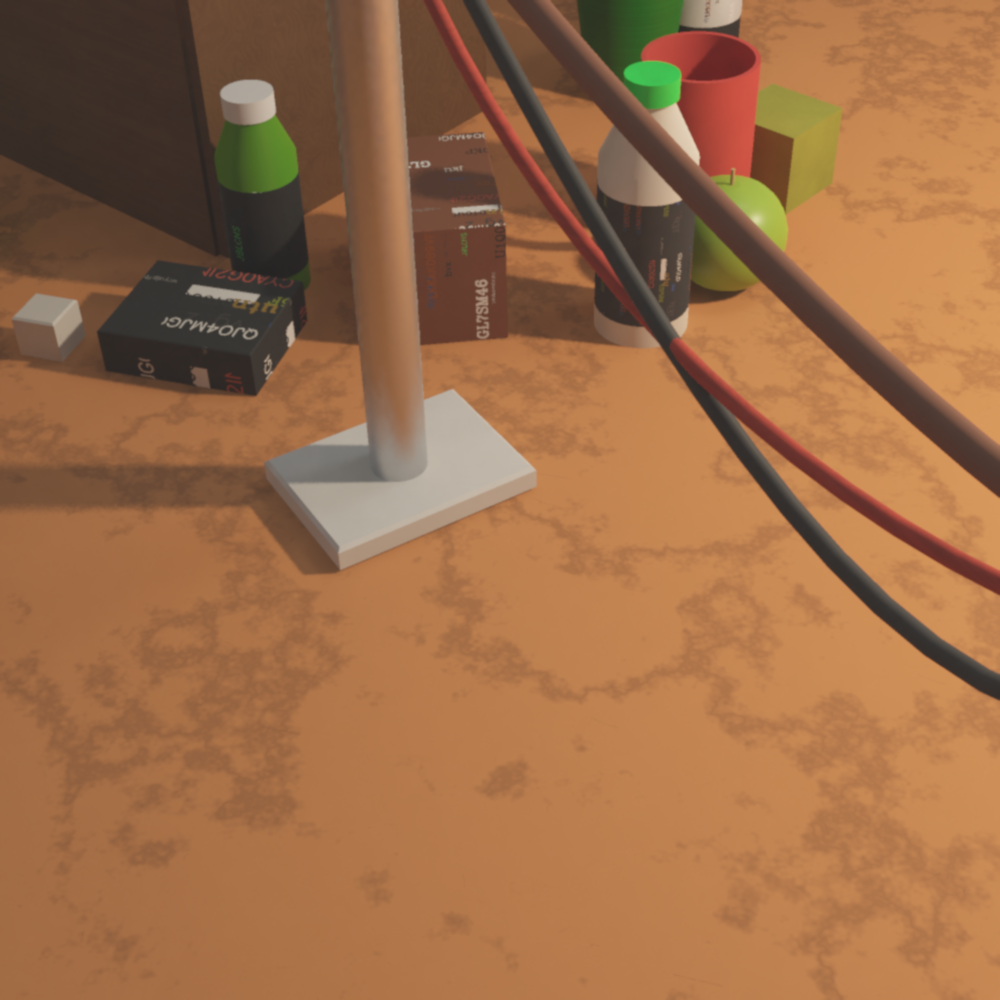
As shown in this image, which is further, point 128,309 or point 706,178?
point 128,309

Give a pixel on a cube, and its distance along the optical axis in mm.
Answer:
(48, 327), 878 mm

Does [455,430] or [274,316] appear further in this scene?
[274,316]

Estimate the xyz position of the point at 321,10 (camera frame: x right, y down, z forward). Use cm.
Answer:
(-11.1, -30.4, 95.2)

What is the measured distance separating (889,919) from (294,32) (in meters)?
0.63

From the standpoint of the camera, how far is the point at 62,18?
950 mm

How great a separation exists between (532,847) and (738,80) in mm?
497

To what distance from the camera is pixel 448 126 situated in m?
1.10

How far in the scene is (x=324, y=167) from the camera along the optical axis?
1013mm

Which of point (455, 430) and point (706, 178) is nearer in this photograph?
point (706, 178)

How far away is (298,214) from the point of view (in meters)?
0.92

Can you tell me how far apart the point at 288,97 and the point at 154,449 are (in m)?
0.27

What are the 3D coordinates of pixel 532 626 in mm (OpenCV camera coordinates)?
(15, 60, 725)

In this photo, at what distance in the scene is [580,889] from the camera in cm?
61.3

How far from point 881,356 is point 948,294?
53.5cm

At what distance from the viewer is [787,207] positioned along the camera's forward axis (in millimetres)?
1002

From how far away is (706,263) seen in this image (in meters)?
0.90

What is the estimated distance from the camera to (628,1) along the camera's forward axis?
3.478 ft
